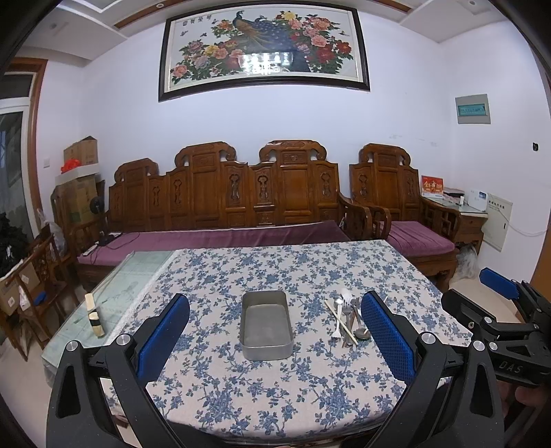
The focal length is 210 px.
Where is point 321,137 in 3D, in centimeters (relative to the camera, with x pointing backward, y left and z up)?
(-152.9, -36.3, 77.2)

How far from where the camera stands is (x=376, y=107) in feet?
4.64

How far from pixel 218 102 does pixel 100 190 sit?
148.7 centimetres

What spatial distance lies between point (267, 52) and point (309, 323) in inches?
74.24

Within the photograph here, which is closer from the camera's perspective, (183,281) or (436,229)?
(183,281)

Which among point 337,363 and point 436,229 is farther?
point 436,229

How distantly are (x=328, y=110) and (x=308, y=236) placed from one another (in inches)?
40.76

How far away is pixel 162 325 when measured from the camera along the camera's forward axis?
0.08 metres

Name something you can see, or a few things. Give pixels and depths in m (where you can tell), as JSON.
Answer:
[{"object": "floral tablecloth", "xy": [275, 268], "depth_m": 0.810}, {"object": "empty grey metal tray", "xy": [266, 324], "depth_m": 0.535}, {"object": "small upright block", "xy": [94, 318]}, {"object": "carved wooden sofa", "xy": [240, 206], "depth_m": 1.601}, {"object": "table", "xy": [116, 296], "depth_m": 0.617}]

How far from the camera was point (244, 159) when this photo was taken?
158.8cm

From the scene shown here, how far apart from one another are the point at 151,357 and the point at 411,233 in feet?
5.20

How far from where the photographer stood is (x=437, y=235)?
1.24 meters

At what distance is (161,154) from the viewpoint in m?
1.54

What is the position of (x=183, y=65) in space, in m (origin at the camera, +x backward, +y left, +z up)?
(-1.256, 0.793, 1.458)

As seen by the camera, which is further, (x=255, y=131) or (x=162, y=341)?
(x=255, y=131)

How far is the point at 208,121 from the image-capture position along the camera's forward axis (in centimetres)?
147.4

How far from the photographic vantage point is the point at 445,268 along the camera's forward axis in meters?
1.13

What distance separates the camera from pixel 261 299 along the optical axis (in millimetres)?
606
